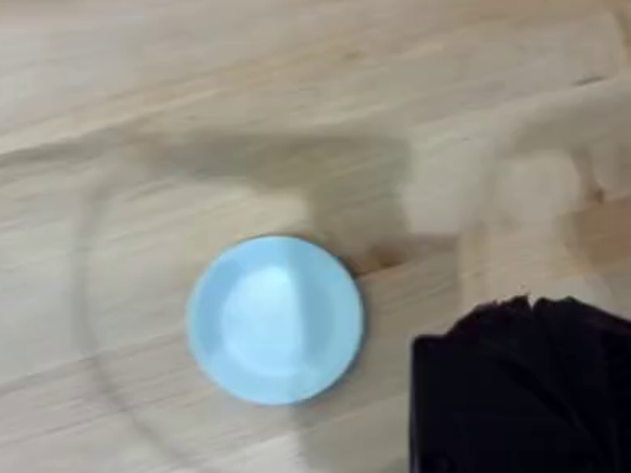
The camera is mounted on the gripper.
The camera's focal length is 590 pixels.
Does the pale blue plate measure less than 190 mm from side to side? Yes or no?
yes

